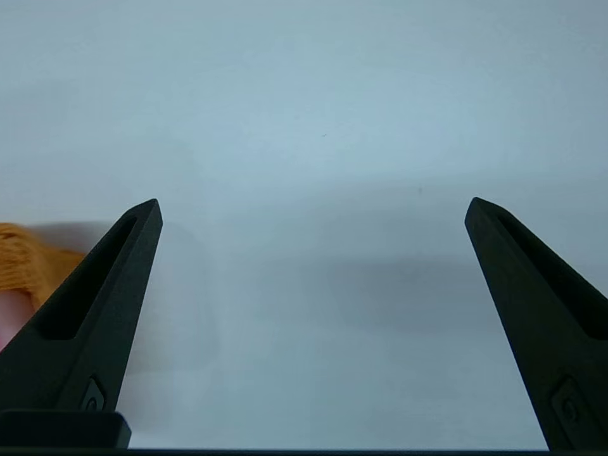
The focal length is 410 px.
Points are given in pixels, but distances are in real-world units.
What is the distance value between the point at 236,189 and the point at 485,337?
244mm

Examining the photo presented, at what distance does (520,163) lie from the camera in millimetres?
344

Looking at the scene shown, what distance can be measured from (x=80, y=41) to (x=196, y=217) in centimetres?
18.8

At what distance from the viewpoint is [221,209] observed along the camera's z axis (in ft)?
1.15

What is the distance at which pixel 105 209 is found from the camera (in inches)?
13.67

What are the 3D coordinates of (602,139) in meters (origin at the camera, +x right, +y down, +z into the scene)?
(0.230, -0.069, 0.342)

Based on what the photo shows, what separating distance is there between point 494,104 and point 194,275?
28.2 centimetres

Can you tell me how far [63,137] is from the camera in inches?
13.42

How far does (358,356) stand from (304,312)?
6.1 cm

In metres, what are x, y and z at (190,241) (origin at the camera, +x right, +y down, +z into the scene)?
(-0.100, 0.012, 0.353)

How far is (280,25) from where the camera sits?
329mm

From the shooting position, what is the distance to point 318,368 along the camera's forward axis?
36.4cm

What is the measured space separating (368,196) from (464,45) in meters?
0.14

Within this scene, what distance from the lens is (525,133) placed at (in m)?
0.34

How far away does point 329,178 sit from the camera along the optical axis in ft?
1.14

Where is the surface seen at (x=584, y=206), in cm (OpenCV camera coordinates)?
(22.3, -1.7, 35.0)

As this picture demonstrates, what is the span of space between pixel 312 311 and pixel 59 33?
33.4cm

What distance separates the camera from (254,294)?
0.36 meters
